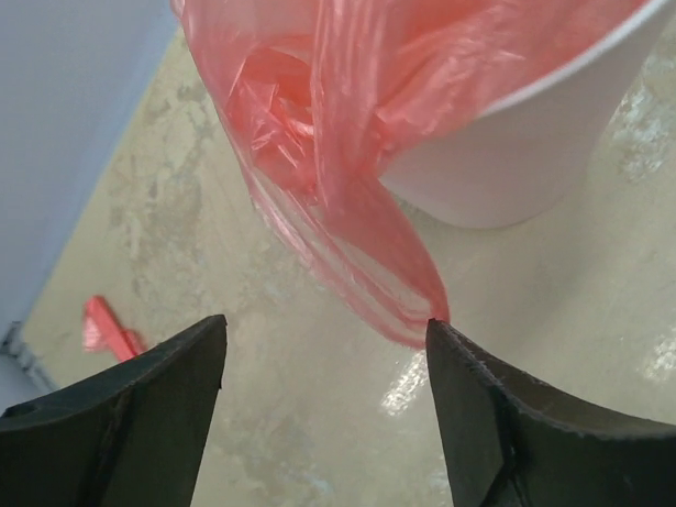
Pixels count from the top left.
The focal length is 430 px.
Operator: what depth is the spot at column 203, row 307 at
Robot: Approximately 45.9 centimeters.
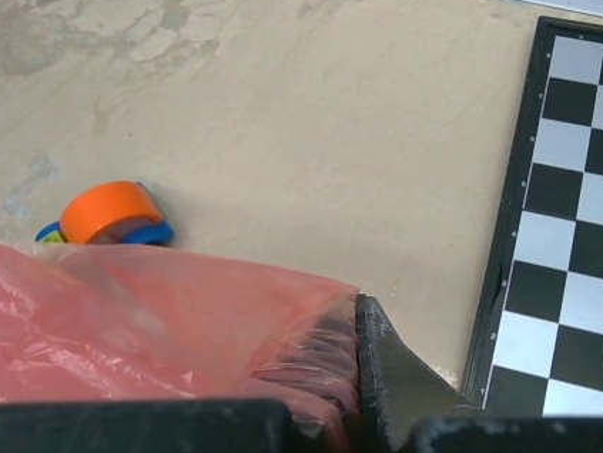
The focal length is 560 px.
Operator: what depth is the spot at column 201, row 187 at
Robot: Approximately 44.7 centimeters.
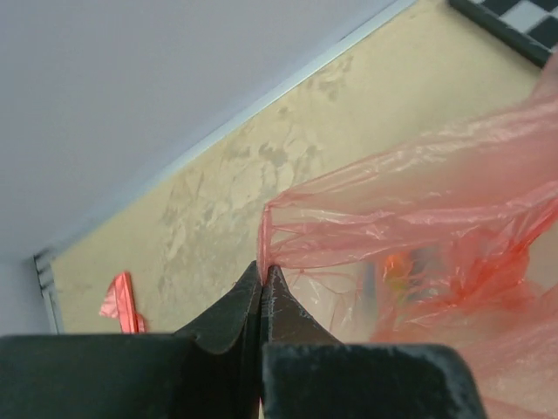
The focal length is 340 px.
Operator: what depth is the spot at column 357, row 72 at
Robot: Approximately 47.4 centimeters.
